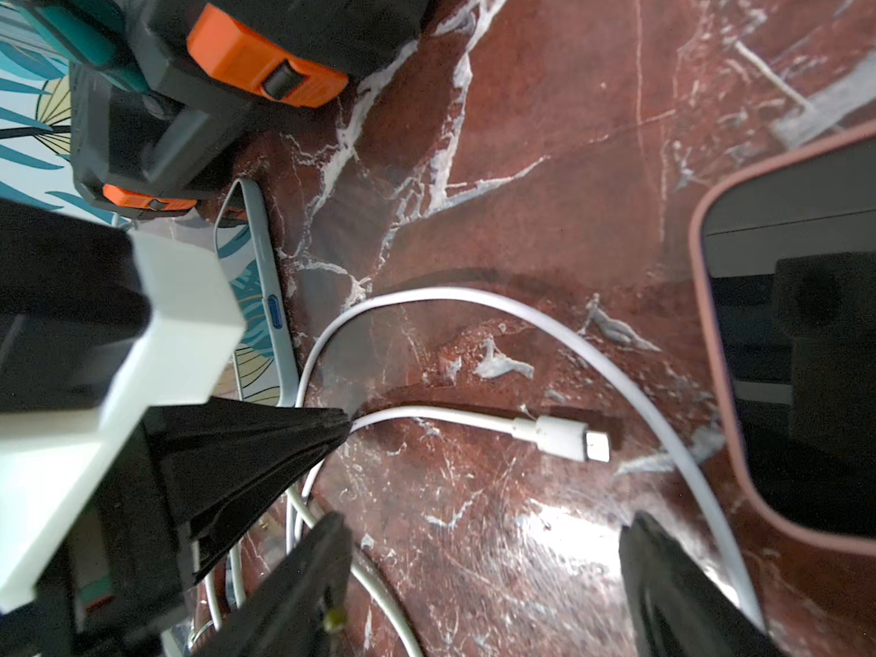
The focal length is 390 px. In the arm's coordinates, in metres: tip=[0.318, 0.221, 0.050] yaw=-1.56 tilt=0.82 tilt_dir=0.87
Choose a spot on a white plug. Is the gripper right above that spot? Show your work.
White plug: at (560, 436)
Spot straight below the gripper: (564, 482)
Error right in the image ≈ 0.001 m
Error up in the image ≈ 0.014 m
Image right, in the arm's axes = (cos(yaw), sin(yaw)) = (cos(-1.56), sin(-1.56)) = (0.011, -1.000)
Image up, in the arm's axes = (-sin(yaw), cos(yaw)) = (1.000, 0.011)
Move = error right × image right + error up × image up = 0.001 × (0.011, -1.000) + 0.014 × (1.000, 0.011) = (0.014, -0.001) m
New position = tip + move = (0.318, 0.221) + (0.014, -0.001) = (0.332, 0.220) m
Length of the move = √(0.014² + (-0.001)²) = 0.014 m
Lined up (within 0.02 m)? 0.014 < 0.02, so yes
